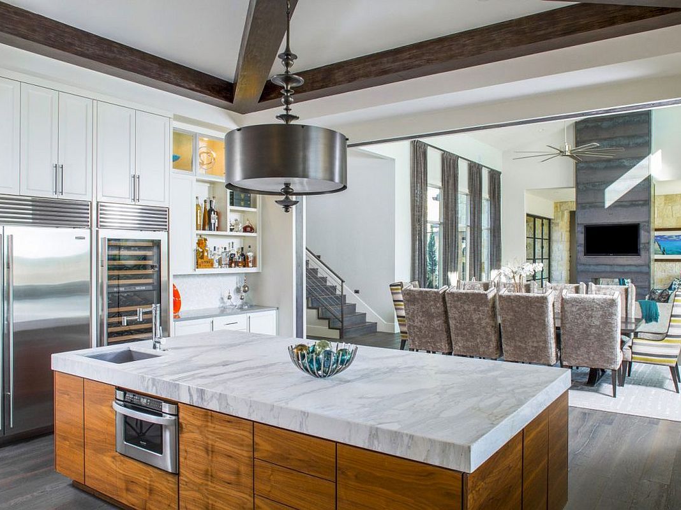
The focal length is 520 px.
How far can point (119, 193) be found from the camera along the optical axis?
4.34 m

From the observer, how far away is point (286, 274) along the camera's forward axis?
19.3 ft

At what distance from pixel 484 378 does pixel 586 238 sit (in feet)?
29.5

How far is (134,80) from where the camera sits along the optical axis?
4419 mm

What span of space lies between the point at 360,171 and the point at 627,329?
5.34 metres

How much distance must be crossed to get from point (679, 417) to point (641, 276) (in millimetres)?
6179

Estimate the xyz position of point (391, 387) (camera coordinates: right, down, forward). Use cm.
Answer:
(21, 56, 217)

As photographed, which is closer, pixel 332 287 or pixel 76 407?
pixel 76 407

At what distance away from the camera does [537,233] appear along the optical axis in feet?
44.1

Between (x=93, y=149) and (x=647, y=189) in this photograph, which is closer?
(x=93, y=149)

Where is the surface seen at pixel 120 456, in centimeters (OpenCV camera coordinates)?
(-107, 98, 250)

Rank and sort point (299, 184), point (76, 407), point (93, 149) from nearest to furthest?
1. point (299, 184)
2. point (76, 407)
3. point (93, 149)

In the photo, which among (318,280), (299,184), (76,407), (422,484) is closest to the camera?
(422,484)

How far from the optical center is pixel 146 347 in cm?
311

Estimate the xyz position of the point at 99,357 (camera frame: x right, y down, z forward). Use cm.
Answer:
(-139, 59, 296)

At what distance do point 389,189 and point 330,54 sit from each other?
4613 mm

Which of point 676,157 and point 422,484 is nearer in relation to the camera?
point 422,484

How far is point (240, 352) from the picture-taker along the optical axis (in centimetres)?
290

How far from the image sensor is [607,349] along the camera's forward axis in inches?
187

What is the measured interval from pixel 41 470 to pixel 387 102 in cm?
386

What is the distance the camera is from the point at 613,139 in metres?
9.99

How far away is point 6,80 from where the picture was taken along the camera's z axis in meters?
3.63

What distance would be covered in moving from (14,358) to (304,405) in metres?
2.83
